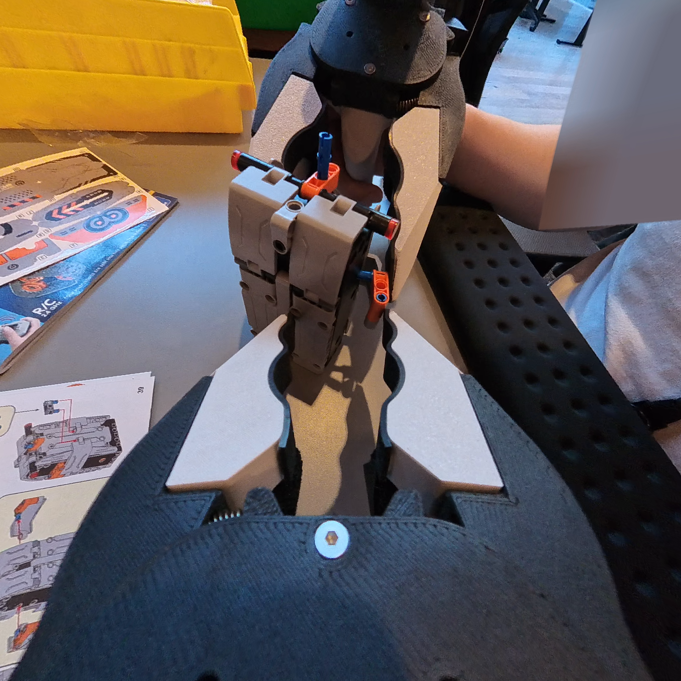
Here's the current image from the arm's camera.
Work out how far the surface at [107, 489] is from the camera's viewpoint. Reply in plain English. Looking through the camera, the surface at [107, 489] is about 6.2 centimetres away.
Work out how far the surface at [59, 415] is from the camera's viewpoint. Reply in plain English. From the lens, the surface at [59, 415] is about 16.4 centimetres away.
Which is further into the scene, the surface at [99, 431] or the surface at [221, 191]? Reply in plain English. Of the surface at [99, 431] and the surface at [221, 191], the camera is farther from the surface at [221, 191].
